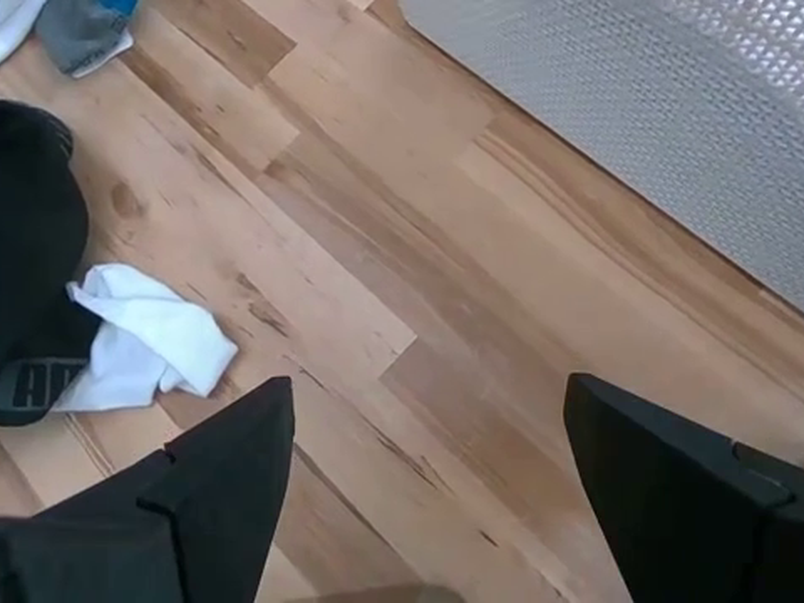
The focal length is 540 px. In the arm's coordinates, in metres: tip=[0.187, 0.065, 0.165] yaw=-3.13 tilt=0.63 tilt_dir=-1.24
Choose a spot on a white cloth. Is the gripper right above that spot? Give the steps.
White cloth: pixel (163, 350)
Going straight down, the gripper lands at: (486, 417)
Gap right in the picture ≈ -0.175 m
Gap up in the picture ≈ 0.036 m
Picture right, in the arm's axes = (cos(yaw), sin(yaw)) = (cos(-3.13), sin(-3.13)) = (-1.000, -0.012)
Picture up, in the arm's axes = (-sin(yaw), cos(yaw)) = (0.012, -1.000)
Move = gap right × picture right + gap up × picture up = -0.175 × (-1.000, -0.012) + 0.036 × (0.012, -1.000) = (0.175, -0.034) m
New position = tip + move = (0.187, 0.065) + (0.175, -0.034) = (0.362, 0.031) m
Distance to move = √(0.175² + (-0.034)²) = 0.178 m
Lined up (within 0.02 m)? 0.178 ≥ 0.02, so no
